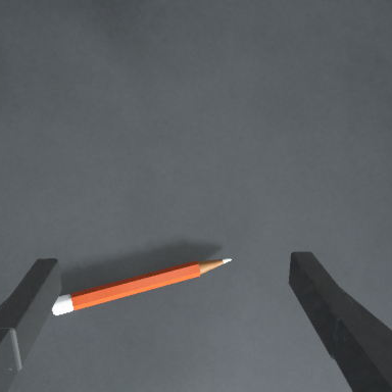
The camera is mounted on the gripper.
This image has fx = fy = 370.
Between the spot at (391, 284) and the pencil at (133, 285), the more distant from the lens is the spot at (391, 284).
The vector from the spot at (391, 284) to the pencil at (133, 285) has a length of 172mm.
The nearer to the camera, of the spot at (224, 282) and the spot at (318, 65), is the spot at (224, 282).
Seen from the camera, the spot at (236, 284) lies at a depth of 229mm.
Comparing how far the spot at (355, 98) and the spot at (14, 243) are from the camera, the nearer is the spot at (14, 243).
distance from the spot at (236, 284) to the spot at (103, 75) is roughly 158mm
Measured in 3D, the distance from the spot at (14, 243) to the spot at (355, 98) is 253mm.
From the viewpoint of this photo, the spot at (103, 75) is 239mm away.
